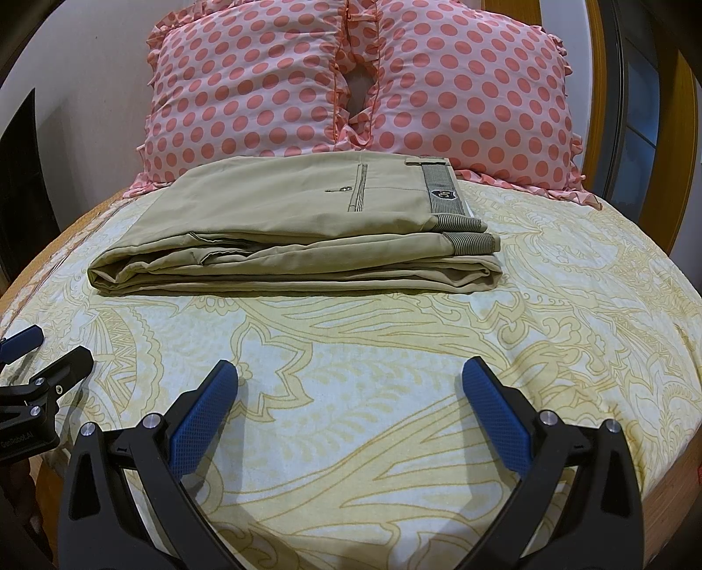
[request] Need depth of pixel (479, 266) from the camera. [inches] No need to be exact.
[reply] 6 inches or so.
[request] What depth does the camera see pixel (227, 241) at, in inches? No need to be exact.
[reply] 6 inches, roughly.
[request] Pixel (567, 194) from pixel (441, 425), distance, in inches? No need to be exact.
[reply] Straight line: 18 inches.
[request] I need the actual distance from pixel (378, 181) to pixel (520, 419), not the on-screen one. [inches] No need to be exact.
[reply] Approximately 10 inches.
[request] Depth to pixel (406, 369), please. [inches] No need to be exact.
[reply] Estimated at 5 inches.
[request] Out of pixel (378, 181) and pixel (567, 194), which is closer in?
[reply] Looks like pixel (378, 181).
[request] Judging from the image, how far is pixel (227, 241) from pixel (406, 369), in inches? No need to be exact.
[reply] I get 5 inches.
